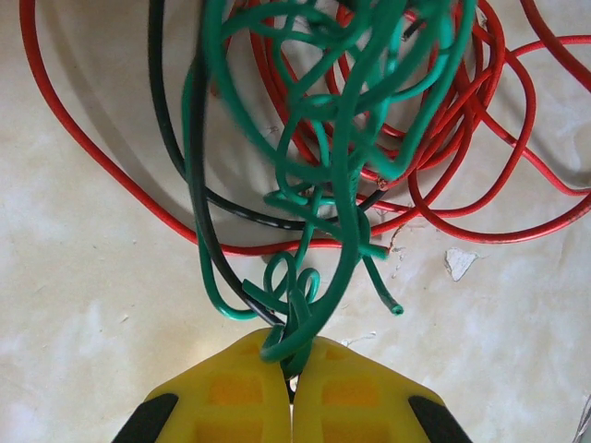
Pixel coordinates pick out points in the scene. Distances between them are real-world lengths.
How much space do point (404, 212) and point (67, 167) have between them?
0.380 ft

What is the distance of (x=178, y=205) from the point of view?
116 millimetres

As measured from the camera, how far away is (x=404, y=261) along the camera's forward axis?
0.14 m

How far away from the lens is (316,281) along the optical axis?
126 millimetres

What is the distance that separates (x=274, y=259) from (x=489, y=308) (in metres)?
0.10

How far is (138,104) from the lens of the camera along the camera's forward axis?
0.375ft

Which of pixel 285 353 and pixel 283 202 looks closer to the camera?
pixel 285 353

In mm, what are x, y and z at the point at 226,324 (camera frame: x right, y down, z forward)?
(-20, 32, 117)

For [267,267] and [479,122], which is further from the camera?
[479,122]

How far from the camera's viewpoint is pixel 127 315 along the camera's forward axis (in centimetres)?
10.8

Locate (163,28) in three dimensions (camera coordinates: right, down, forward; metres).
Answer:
(-0.042, -0.065, 0.119)

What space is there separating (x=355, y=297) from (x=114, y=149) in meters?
0.10

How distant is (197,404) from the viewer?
2.41 inches

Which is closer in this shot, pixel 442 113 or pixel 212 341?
pixel 212 341

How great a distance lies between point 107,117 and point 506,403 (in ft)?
0.61

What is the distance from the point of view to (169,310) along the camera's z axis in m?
0.11

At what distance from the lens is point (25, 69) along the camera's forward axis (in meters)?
0.10
